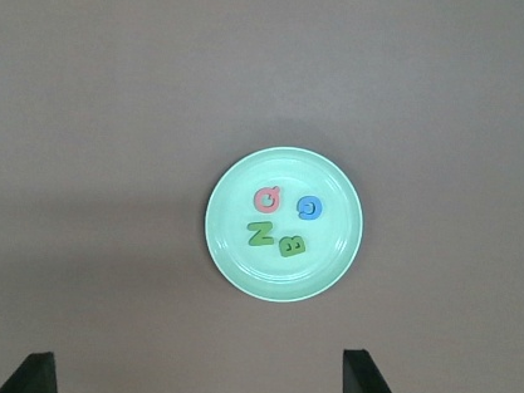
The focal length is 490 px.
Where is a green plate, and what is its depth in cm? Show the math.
Location: (283, 211)
Endpoints: (205, 224), (362, 224)
Size in the image = 362 − 205 = 157 px
Real size ≈ 19.8 cm
Distance from the camera = focal length × real size / size in the image = 490 × 19.8 / 157 = 61.8 cm
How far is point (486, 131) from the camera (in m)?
0.626
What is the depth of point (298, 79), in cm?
61.8
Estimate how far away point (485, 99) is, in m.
0.622
